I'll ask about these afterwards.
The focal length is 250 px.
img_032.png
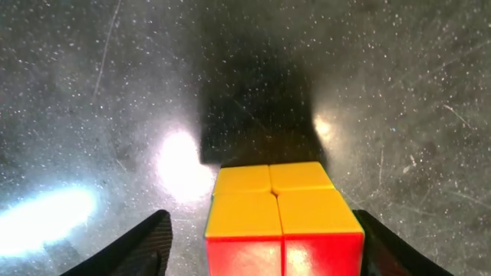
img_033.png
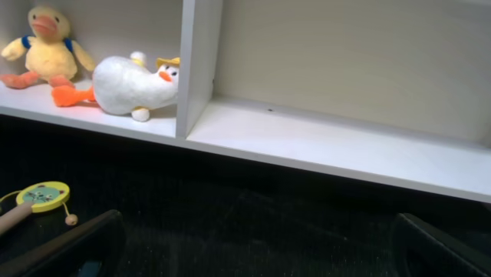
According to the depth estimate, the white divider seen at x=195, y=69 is 295 mm from the camera.
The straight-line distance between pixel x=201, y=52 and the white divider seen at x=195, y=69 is 32 mm.
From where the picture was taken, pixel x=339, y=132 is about 426 mm away.
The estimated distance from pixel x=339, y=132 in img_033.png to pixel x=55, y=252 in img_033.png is 421 mm.
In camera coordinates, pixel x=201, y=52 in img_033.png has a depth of 313 mm.
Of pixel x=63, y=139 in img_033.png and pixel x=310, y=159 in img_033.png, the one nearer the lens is pixel x=310, y=159 in img_033.png.
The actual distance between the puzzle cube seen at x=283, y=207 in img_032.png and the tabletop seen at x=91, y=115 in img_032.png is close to 100 mm.
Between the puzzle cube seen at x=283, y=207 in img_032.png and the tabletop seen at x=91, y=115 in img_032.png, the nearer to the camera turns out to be the puzzle cube.
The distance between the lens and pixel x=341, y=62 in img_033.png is 454 mm.
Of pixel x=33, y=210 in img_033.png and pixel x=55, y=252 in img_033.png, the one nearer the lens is pixel x=55, y=252 in img_033.png.
